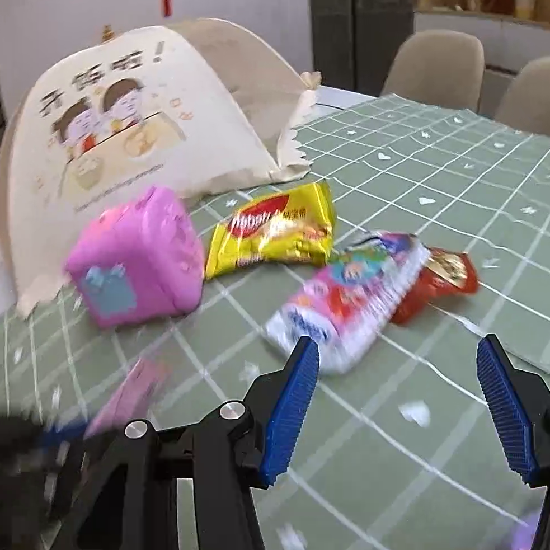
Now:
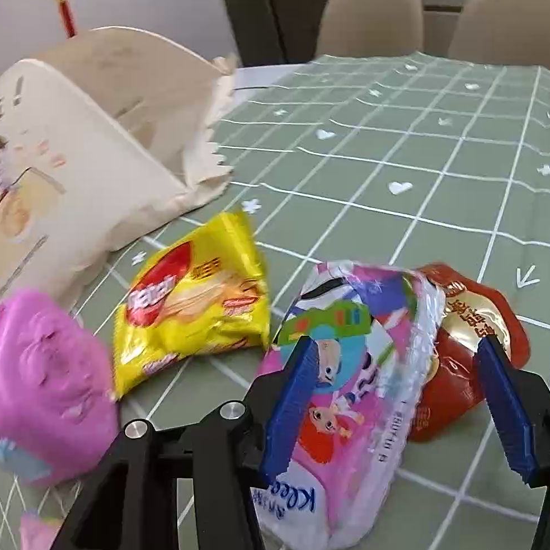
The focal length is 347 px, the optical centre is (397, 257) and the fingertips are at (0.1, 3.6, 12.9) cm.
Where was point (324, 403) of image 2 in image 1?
[349, 288]
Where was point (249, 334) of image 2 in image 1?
[316, 253]
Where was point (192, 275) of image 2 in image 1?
[284, 215]
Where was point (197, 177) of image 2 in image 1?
[285, 161]
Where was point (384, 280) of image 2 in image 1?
[399, 238]
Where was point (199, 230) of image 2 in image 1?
[294, 189]
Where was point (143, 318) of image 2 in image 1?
[241, 233]
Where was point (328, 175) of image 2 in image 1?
[380, 183]
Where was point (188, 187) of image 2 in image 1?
[278, 166]
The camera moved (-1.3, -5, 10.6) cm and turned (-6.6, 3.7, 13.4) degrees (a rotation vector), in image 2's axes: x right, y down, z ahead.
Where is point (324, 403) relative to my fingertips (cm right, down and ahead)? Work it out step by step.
Same point in image 1: (349, 288)
Lens distortion: too large to triangulate
Depth by eye ≈ 11.2 cm
Right of the camera ≈ -2.6 cm
Down from the camera ≈ 5.1 cm
Offset = (right, down, depth) - fingertips = (-2.6, 5.1, 11.2) - (0.1, 3.6, 12.9) = (-2.7, 1.5, -1.7) cm
Between the fingers? maybe
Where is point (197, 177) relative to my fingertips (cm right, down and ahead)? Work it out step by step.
Same point in image 1: (285, 161)
Lens distortion: too large to triangulate
Depth by eye ≈ 25.4 cm
Right of the camera ≈ -17.1 cm
Down from the camera ≈ -6.8 cm
Offset = (right, down, depth) - fingertips = (-17.1, -6.8, 25.4) - (0.1, 3.6, 12.9) = (-17.2, -10.4, 12.5) cm
Between the fingers? no
